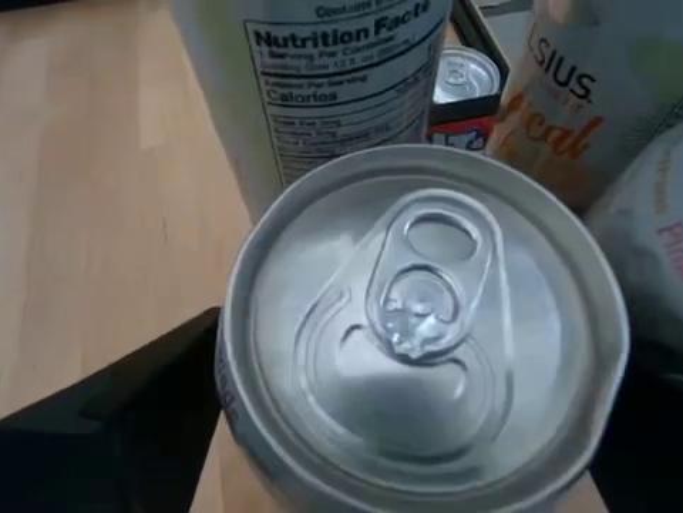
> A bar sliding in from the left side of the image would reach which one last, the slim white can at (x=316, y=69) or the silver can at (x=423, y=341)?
The silver can.
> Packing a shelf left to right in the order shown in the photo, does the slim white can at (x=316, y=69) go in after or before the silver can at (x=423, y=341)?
Before.
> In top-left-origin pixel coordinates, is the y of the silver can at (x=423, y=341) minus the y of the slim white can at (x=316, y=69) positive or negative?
Positive.
